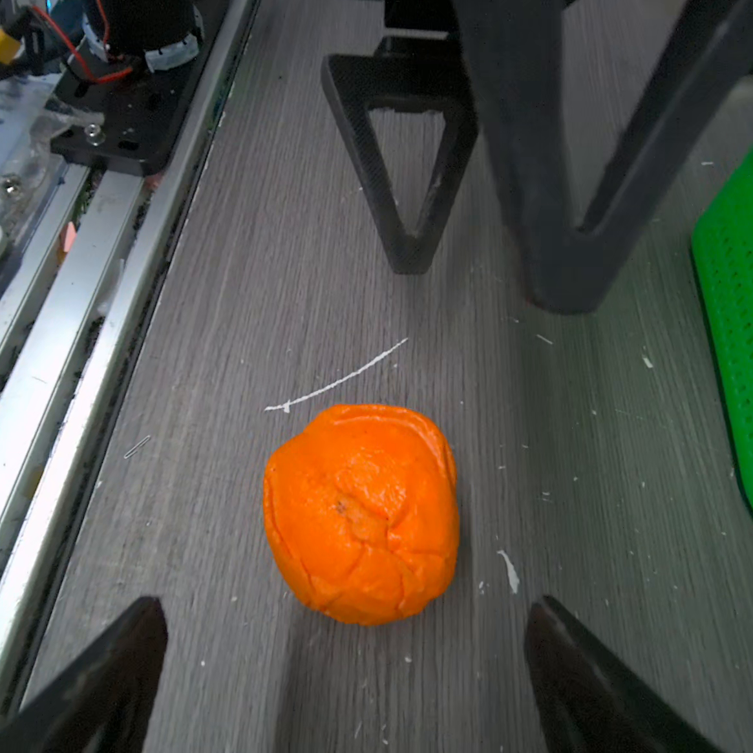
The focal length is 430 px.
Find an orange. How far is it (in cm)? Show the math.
Location: (360, 482)
Edges: (264, 515), (458, 515)
Size in pixels = 458 - 264 = 194 px
True size: about 6.1 cm
Distance = focal length * true size / size in pixels = 430 * 6.1 / 194 = 13.5 cm
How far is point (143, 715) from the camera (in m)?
0.082
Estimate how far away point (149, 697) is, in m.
0.085
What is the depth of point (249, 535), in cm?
17.9
